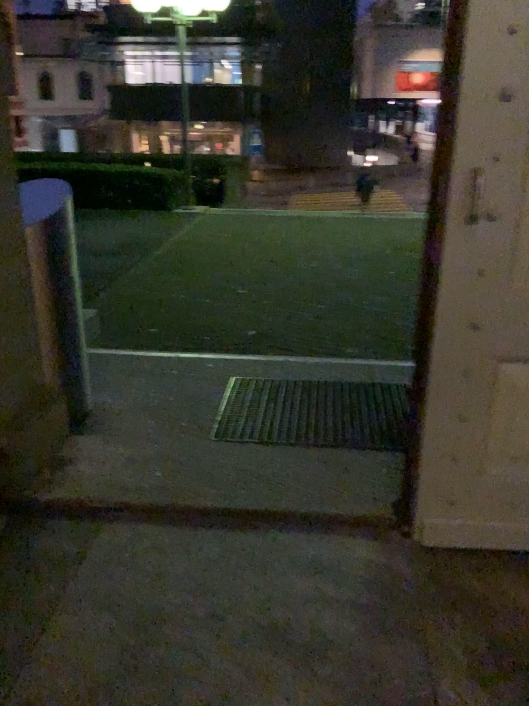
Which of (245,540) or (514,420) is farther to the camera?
(245,540)

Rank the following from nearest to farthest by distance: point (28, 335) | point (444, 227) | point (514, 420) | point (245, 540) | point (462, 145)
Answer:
1. point (462, 145)
2. point (444, 227)
3. point (514, 420)
4. point (245, 540)
5. point (28, 335)

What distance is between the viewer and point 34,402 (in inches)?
96.7

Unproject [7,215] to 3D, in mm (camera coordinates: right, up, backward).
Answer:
(-879, 468, -2227)

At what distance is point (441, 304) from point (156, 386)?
1.84 m

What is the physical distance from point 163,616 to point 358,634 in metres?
0.54

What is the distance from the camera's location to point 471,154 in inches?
67.3

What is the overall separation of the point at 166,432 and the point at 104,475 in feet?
1.38

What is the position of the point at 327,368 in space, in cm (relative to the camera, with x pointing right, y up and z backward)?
(35, -9, -359)

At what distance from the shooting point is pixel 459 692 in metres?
1.61

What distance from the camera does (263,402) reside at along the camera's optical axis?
10.4 ft

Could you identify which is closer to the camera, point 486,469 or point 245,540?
point 486,469

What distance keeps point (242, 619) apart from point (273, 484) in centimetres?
67

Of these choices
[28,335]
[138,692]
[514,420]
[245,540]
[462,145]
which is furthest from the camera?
[28,335]

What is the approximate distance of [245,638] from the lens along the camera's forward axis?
1770 mm

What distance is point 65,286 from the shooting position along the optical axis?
268 centimetres

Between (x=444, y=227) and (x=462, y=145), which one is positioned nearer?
(x=462, y=145)

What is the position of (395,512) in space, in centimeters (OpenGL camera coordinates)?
(45, -55, -225)

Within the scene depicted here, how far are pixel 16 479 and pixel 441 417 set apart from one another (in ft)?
4.93

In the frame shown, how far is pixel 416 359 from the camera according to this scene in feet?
6.71

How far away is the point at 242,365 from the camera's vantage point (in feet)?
12.1

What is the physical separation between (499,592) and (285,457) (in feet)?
3.22

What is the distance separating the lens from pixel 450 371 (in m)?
1.93
